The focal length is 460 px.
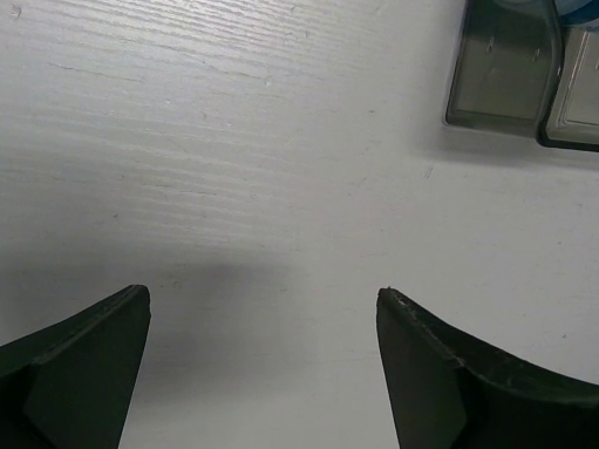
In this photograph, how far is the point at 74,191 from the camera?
185 mm

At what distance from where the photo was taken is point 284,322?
0.792ft

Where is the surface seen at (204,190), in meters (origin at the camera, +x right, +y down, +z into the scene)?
(-0.043, -0.015, 0.205)

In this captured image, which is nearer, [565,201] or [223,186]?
[223,186]

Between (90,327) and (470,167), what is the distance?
21.9 cm

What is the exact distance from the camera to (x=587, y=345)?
0.351 m

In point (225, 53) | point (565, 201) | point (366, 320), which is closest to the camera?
point (225, 53)

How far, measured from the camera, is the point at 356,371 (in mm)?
270

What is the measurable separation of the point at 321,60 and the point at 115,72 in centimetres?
8.9

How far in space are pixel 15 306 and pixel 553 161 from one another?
0.976 feet

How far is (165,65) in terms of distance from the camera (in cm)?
18.5

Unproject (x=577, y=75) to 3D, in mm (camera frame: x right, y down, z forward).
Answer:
(157, -84, 270)

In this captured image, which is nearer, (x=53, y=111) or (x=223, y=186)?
(x=53, y=111)

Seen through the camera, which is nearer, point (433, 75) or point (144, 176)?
point (144, 176)

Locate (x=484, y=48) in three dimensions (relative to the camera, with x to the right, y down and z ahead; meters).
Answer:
(0.090, -0.086, 0.232)

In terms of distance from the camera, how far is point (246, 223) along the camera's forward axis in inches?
8.57

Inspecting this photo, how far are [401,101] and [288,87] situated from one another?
0.196 feet

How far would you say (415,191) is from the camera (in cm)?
25.0

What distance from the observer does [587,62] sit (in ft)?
0.887

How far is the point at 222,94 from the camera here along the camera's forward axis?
7.77 inches

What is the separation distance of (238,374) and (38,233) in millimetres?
121

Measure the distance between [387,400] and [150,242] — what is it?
0.591 ft

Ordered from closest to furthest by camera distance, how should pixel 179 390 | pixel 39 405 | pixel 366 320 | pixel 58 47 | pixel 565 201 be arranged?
pixel 39 405
pixel 58 47
pixel 179 390
pixel 366 320
pixel 565 201
